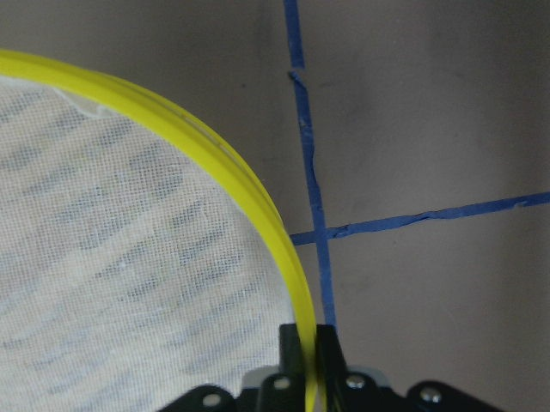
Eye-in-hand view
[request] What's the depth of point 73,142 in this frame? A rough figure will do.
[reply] 146 mm.
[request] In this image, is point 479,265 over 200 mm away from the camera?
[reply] Yes.
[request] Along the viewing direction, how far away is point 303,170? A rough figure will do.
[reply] 292 mm.
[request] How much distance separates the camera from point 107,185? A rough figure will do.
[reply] 152 mm.
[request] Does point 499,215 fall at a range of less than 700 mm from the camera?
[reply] Yes.
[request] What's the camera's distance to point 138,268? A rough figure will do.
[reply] 163 mm.
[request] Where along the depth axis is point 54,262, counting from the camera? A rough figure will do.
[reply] 160 mm.
